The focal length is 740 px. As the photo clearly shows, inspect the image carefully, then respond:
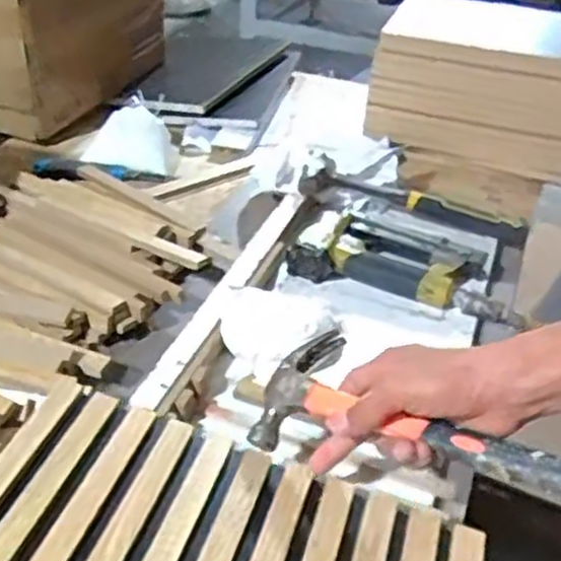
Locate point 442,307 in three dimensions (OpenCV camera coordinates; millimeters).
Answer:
(167, 30, 798)

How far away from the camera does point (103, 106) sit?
1249 mm

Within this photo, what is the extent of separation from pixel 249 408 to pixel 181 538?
0.594 ft

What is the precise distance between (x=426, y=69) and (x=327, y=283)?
44.0 cm

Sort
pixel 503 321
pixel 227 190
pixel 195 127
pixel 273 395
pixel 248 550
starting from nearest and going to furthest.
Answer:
pixel 248 550 → pixel 273 395 → pixel 503 321 → pixel 227 190 → pixel 195 127

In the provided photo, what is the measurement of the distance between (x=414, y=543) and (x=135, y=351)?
34.1cm

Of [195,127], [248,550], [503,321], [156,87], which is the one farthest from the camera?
[156,87]

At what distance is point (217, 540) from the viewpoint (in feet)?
1.59

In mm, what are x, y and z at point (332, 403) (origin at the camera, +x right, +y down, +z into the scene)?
(37, 90, 541)

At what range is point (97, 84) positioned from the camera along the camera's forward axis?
1.21m

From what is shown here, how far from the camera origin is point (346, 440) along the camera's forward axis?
20.85 inches

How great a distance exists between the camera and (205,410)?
637 millimetres

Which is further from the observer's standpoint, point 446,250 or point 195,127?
point 195,127

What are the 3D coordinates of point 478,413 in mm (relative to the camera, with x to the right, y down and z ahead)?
(123, 85, 479)

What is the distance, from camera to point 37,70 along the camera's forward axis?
1089mm

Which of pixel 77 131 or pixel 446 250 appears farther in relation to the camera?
pixel 77 131

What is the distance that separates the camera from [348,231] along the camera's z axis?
860mm

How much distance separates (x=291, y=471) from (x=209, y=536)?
0.09 metres

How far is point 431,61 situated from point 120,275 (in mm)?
591

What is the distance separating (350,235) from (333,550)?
1.390ft

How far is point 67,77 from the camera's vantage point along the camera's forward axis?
1151 millimetres

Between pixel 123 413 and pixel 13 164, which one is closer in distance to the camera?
pixel 123 413

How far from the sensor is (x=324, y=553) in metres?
0.50
